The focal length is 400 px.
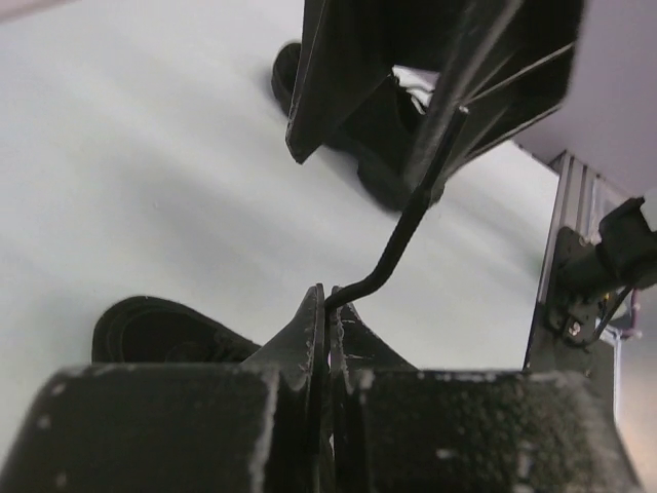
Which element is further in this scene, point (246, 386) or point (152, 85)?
point (152, 85)

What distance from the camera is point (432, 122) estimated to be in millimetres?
137

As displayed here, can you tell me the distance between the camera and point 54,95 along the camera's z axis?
0.420m

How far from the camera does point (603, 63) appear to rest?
62.4 centimetres

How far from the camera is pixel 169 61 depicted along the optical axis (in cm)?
50.4

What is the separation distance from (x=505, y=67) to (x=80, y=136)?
0.415 metres

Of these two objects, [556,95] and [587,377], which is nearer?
[556,95]

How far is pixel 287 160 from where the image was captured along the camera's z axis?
48.9 centimetres

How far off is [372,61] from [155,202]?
284 mm

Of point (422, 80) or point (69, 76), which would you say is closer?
point (69, 76)

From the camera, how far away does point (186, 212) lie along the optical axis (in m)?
0.404

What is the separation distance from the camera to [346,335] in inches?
3.81

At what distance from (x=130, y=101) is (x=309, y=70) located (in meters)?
0.366

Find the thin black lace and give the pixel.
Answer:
(406,221)

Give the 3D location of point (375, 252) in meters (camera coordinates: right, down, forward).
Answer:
(0.050, 0.003, 0.464)

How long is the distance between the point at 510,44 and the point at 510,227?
0.474m

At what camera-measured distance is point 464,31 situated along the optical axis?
0.129m

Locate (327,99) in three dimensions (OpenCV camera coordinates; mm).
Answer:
(-2, -70, 186)
